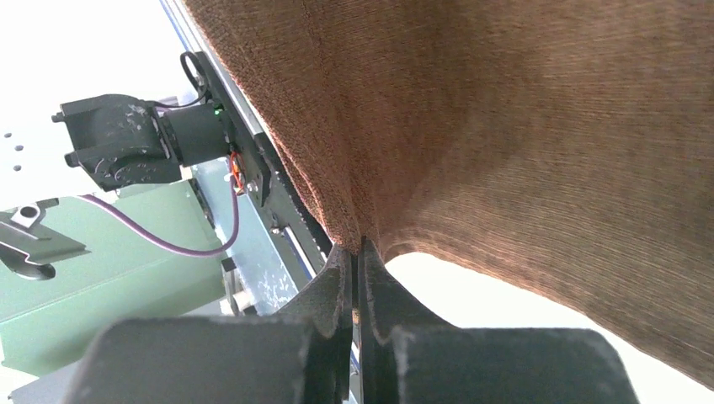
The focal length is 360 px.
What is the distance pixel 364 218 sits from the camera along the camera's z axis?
0.495 ft

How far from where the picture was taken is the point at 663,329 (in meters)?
0.104

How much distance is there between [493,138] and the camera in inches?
5.16

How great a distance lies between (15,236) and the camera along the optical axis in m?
0.663

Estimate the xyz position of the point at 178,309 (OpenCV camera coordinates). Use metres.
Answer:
(-0.917, 0.540, 1.816)

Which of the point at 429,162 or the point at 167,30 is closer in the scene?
the point at 429,162

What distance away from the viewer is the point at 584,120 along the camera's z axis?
0.104 m

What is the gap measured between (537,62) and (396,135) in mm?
60

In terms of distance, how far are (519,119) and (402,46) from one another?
1.98 inches

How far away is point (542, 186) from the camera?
4.83 inches

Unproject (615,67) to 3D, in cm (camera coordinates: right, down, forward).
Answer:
(6.5, -3.4, 9.2)

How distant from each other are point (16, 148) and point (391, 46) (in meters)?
0.358

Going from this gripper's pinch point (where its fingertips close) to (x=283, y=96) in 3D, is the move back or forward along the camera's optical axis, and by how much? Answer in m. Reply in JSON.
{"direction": "back", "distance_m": 0.033}

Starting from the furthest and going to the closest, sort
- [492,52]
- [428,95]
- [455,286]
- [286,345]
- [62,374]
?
[62,374], [455,286], [428,95], [492,52], [286,345]

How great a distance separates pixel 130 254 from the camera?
1415 mm

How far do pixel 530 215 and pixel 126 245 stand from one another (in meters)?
1.580

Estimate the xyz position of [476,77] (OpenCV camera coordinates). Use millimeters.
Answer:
(41, -43, 125)

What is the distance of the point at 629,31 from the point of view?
8.6 centimetres

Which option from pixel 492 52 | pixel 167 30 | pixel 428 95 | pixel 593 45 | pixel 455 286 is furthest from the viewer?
pixel 167 30

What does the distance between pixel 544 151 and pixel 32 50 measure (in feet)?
2.380

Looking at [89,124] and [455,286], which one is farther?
[89,124]

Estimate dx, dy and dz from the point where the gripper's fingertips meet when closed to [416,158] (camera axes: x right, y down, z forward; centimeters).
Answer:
(2.6, -3.5, 0.5)

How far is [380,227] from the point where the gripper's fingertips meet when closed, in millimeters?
20

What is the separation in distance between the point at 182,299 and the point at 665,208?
199.9 centimetres

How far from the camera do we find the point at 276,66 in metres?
0.114

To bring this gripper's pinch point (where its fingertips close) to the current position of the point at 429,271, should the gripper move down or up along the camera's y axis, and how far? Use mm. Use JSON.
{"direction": "down", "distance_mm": 20}

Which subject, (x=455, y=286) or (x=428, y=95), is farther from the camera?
(x=455, y=286)
